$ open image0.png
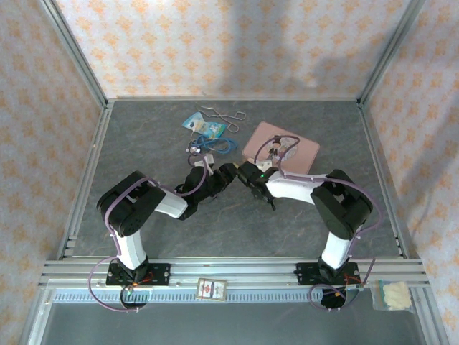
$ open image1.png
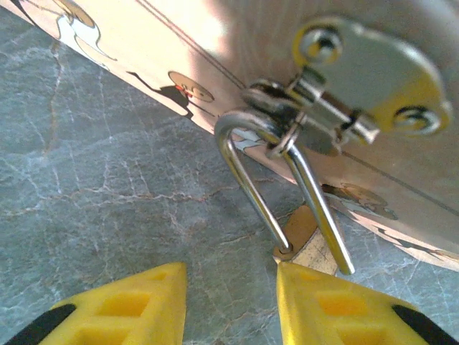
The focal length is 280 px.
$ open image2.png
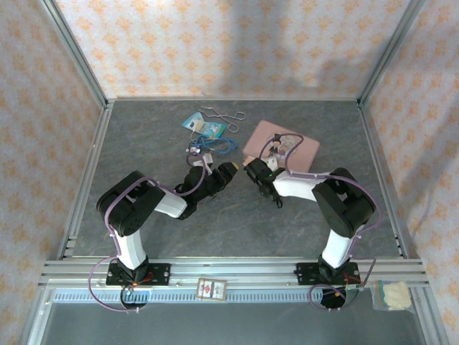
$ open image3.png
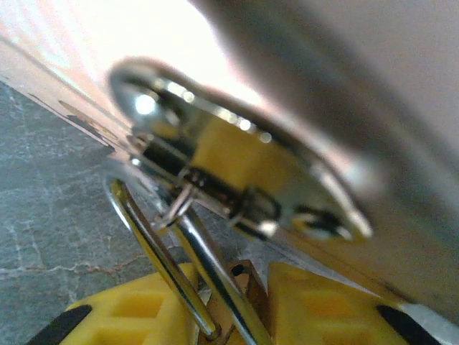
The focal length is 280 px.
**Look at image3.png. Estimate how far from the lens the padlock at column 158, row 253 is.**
2.3 inches

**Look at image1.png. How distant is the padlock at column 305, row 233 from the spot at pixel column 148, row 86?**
2.8 inches

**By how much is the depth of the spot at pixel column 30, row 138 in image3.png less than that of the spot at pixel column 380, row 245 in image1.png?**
1.9 inches

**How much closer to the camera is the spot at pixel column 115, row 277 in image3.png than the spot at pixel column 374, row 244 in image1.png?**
1.6 inches

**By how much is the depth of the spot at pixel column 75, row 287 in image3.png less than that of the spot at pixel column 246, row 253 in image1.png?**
1.1 inches

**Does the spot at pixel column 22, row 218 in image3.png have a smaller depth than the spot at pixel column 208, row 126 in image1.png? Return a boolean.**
True

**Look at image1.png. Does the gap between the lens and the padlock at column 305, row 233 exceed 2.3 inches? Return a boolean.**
True

